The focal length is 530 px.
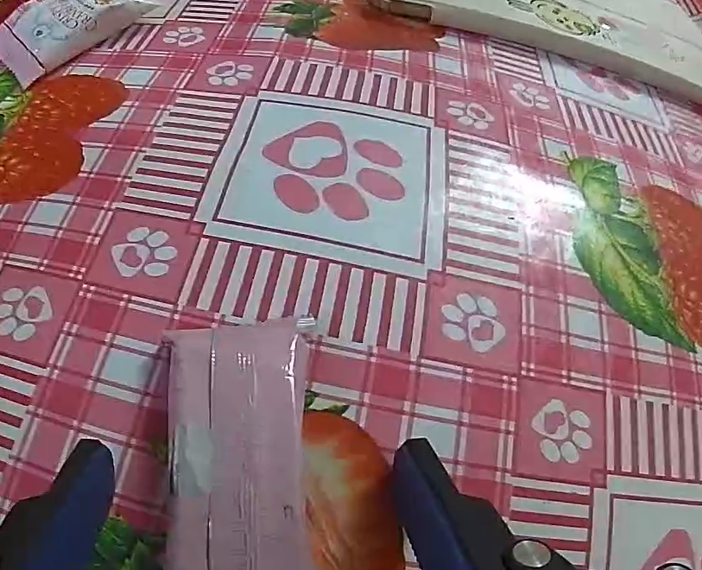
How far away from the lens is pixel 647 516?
12.2 centimetres

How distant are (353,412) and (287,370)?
2.1 centimetres

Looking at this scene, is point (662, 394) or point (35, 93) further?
point (35, 93)

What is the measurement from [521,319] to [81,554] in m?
0.128

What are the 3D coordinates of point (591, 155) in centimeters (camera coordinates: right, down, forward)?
(10.0, -5.3, 19.8)

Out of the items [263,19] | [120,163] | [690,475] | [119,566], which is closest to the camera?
[119,566]

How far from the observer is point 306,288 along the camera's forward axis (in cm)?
14.6

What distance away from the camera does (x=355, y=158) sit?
17.5 cm

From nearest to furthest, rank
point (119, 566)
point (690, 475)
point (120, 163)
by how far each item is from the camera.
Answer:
point (119, 566) → point (690, 475) → point (120, 163)

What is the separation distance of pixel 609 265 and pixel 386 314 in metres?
0.083

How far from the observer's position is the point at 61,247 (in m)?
0.142

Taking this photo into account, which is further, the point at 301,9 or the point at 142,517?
the point at 301,9

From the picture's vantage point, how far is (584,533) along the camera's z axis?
11.9 centimetres

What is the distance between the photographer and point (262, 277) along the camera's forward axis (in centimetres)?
14.6

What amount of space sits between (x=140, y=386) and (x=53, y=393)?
23 mm

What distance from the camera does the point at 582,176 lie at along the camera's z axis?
189 mm

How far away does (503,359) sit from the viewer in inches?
5.64

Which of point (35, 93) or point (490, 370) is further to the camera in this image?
point (35, 93)

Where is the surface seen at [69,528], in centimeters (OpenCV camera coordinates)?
(-4.8, 4.3, 7.7)

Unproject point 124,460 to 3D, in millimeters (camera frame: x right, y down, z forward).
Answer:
(-53, 42, 113)

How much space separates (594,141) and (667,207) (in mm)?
41

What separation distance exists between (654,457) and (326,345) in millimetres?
103

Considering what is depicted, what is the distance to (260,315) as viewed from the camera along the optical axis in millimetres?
140
